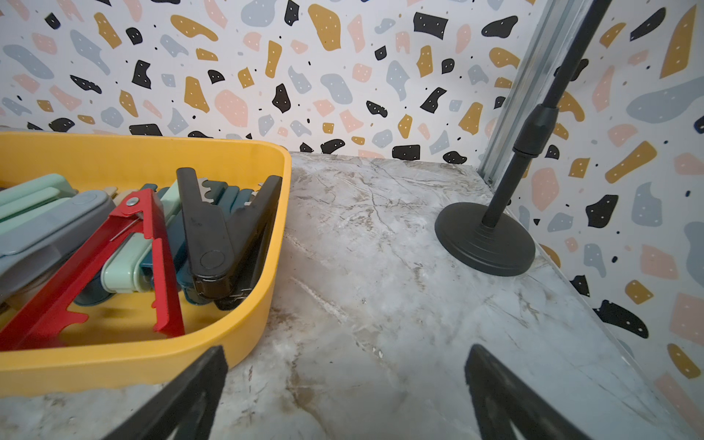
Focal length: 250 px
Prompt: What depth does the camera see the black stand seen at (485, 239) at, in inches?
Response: About 11.3 in

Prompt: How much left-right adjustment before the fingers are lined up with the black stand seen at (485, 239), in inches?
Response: 6.3 in to the right

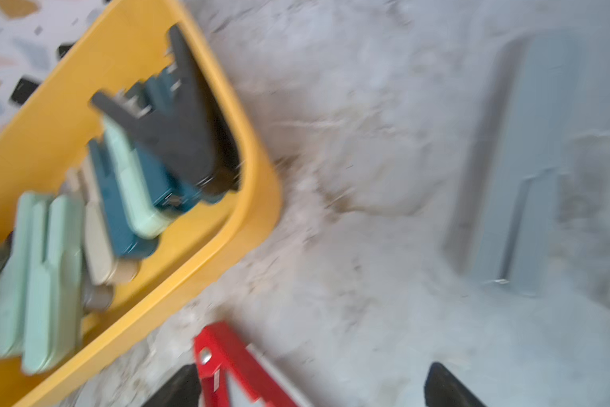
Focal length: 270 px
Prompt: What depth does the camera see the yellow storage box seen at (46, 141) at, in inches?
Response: About 11.4 in

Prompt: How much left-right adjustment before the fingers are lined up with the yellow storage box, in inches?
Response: 11.5 in to the left

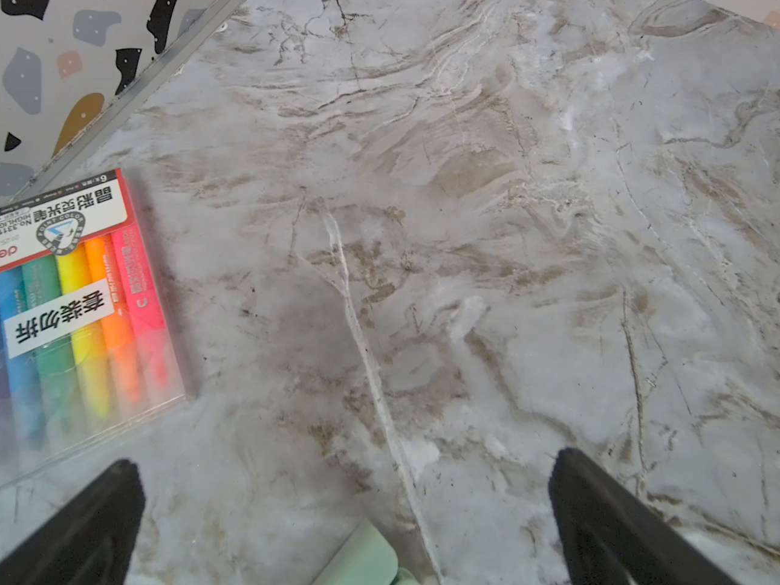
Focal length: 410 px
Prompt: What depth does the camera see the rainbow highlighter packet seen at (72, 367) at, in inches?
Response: About 7.8 in

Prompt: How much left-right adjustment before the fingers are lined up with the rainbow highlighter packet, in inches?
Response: 5.1 in to the left

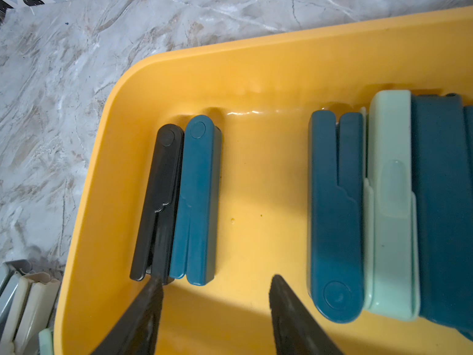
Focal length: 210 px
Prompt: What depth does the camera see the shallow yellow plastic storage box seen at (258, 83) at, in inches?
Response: About 7.1 in

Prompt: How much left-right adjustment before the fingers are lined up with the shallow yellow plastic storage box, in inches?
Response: 1.4 in to the right

